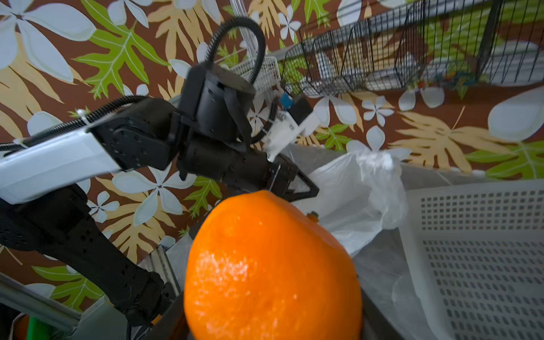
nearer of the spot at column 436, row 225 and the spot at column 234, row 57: the spot at column 436, row 225
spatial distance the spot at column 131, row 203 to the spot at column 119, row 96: 0.33 metres
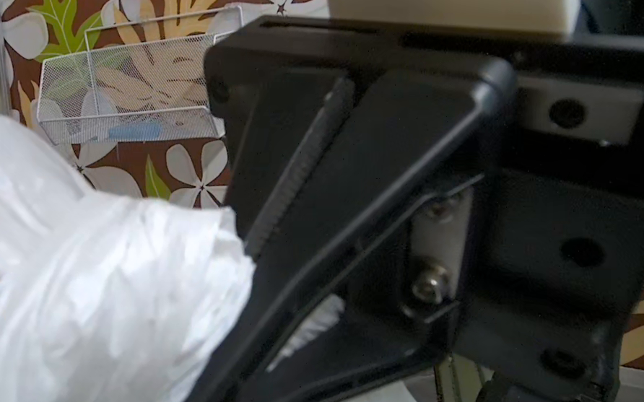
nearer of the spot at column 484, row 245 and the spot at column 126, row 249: the spot at column 126, row 249
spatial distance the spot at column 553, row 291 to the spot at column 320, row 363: 0.05 metres
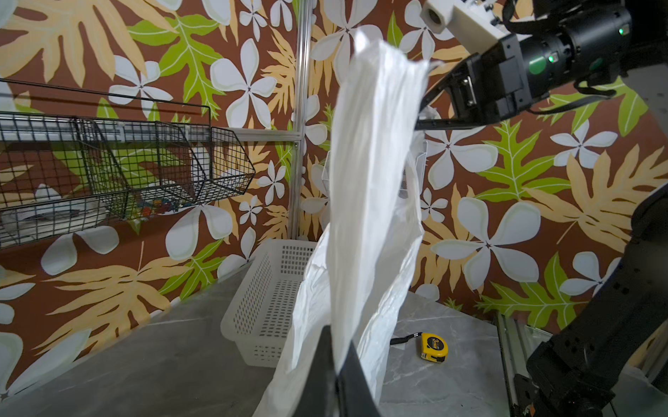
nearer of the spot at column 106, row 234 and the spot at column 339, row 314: the spot at column 339, row 314
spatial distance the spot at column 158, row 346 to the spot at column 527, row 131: 0.92 metres
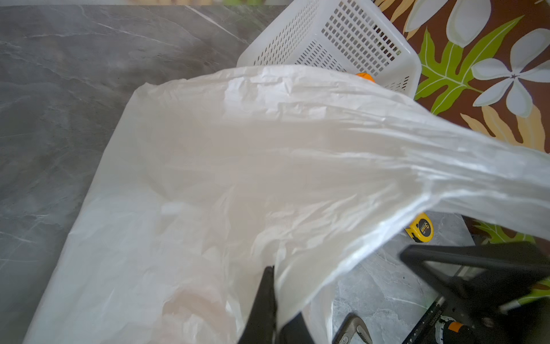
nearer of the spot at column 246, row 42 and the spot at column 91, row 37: the spot at column 91, row 37
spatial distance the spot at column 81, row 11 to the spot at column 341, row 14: 0.46 metres
